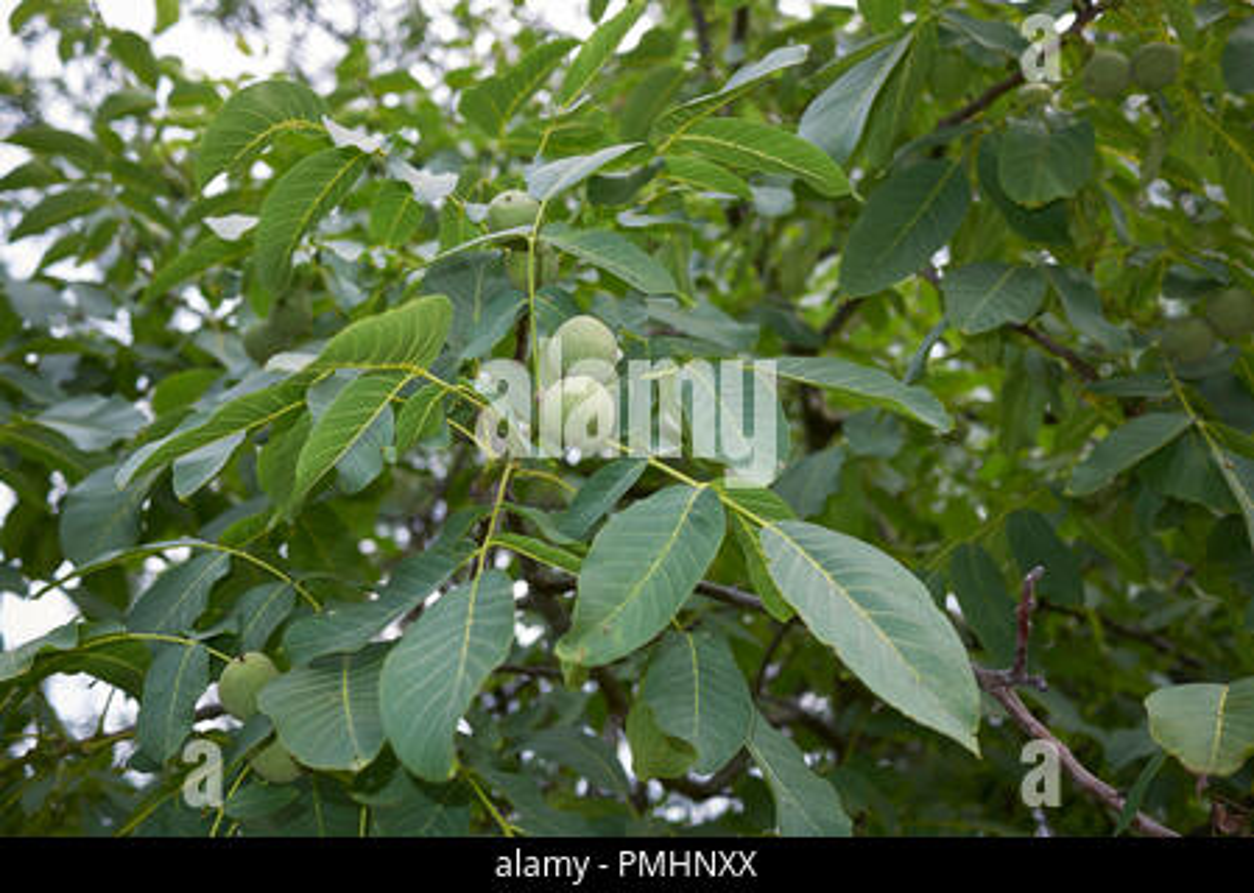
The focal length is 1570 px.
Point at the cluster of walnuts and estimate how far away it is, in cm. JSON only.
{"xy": [568, 344], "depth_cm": 87.8}
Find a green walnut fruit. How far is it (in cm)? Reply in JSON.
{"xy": [579, 350], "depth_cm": 87.7}
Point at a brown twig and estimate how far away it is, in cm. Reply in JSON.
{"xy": [1037, 726], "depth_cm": 83.2}
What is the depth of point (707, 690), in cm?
84.1
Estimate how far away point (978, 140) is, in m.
1.155
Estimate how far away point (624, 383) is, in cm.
88.5
